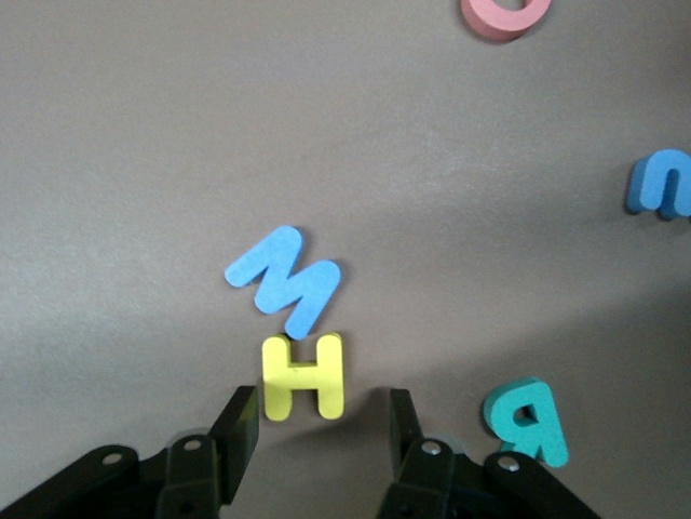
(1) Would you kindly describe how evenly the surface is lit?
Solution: The lighting is soft and uneven, with the lower right area looking darker than the rest.
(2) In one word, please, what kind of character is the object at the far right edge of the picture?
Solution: Letter
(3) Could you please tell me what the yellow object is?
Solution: It is a yellow letter H.
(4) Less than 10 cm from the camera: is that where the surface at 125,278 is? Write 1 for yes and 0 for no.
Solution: 0
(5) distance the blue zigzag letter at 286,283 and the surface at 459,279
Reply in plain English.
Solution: Roughly 6.7 cm.
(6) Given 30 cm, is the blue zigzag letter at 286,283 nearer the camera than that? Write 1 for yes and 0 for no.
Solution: 1
